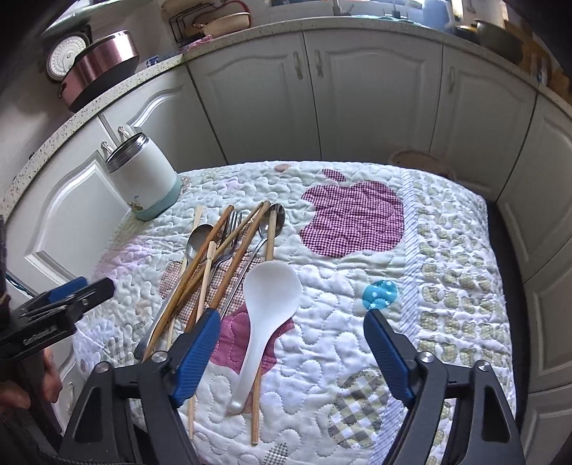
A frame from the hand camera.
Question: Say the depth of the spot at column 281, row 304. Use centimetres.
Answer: 19.5 cm

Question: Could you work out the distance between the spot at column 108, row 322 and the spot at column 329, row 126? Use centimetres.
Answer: 87.6 cm

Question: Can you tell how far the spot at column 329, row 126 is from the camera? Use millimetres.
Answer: 733 mm

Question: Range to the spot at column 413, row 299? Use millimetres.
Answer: 178 mm

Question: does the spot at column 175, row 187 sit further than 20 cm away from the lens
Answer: yes

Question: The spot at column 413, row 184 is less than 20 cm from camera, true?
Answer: no

